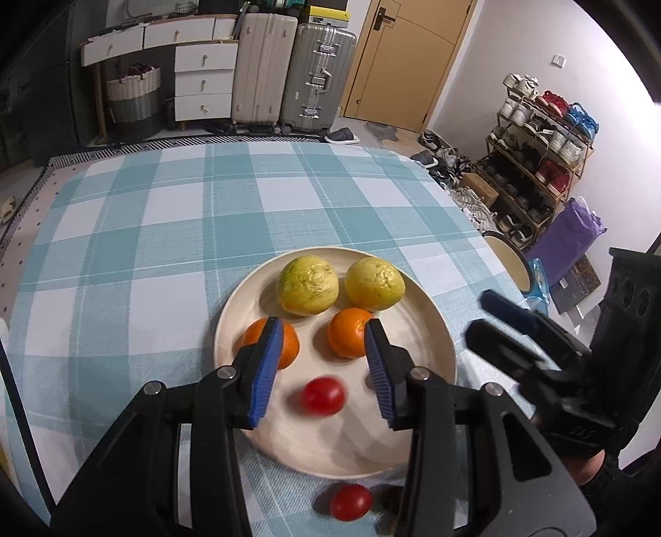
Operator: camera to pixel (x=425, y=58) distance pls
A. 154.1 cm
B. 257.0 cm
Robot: A. 154.1 cm
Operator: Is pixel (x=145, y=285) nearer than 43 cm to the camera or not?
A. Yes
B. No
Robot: A. Yes
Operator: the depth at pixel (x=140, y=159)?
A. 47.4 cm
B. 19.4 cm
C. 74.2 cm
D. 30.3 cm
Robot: D. 30.3 cm
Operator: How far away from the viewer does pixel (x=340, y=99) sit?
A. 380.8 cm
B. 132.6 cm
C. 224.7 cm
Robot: B. 132.6 cm
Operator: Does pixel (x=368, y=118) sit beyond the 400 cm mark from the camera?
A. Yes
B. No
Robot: B. No
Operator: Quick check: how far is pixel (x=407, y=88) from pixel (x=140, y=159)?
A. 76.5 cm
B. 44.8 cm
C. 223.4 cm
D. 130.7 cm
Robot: C. 223.4 cm
